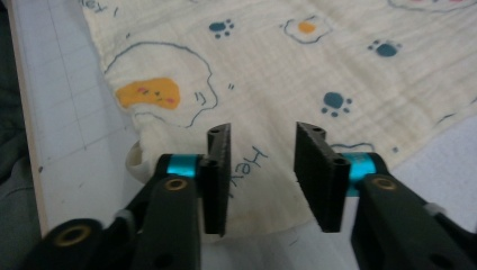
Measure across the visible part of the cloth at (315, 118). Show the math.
Actual size ≈ 18.1 cm
Endpoints: (131, 118), (464, 118)
Size in pixels = 464 − 131 = 333 px
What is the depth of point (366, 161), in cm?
7.5
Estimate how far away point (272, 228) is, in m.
0.110
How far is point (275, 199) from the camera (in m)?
0.116
